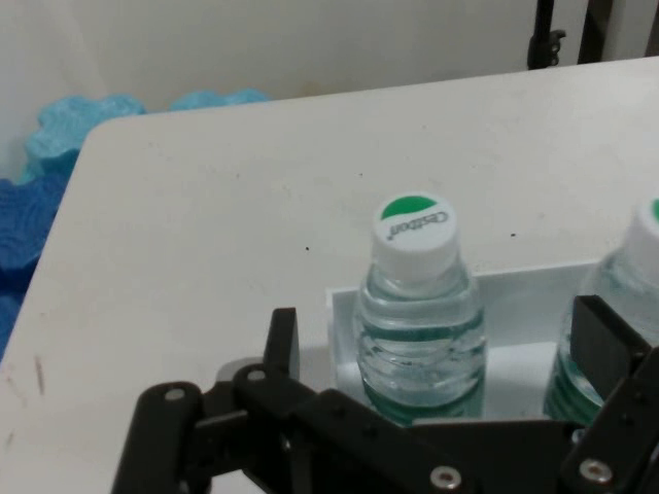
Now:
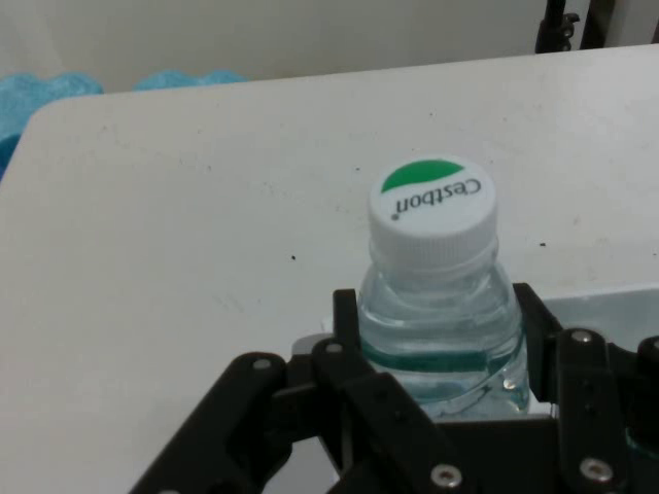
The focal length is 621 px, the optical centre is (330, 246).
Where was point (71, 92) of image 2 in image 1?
[118, 111]
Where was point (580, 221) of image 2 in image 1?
[545, 215]
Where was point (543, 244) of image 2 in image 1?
[513, 234]
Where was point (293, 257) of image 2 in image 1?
[307, 248]
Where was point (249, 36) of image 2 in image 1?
[272, 54]
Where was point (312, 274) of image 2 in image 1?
[323, 261]
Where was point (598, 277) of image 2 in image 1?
[557, 261]
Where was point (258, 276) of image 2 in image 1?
[279, 264]
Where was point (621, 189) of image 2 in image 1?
[582, 188]
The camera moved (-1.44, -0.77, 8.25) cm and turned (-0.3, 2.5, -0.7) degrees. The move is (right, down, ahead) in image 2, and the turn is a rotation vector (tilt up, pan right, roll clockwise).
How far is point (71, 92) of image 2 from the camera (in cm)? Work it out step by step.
In image 1: (118, 111)
Lens distortion: small
Without the rotation = (118, 111) rotated by (0.3, -2.5, 0.7) degrees = (89, 103)
Disparity in x = 89 − 71 = 18 px
Pixels from centre = 89 − 330 = -241 px
Depth = (focal length × move right − pixels from centre × move ahead) ÷ disparity = (621 × (-1.44) − (-241) × 8.25) ÷ 18 = (-894.24 − (-1988.25)) ÷ 18 = 1094.01 ÷ 18 = 60.8 cm
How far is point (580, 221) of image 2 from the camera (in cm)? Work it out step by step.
In image 1: (545, 215)
Lens distortion: small
Without the rotation = (545, 215) rotated by (0.3, -2.5, 0.7) degrees = (516, 215)
Disparity in x = 516 − 580 = -64 px
Pixels from centre = 516 − 330 = 186 px
Depth = (focal length × move right − pixels from centre × move ahead) ÷ disparity = (621 × (-1.44) − 186 × 8.25) ÷ (-64) = (-894.24 − 1534.5) ÷ (-64) = -2428.74 ÷ (-64) = 37.9 cm
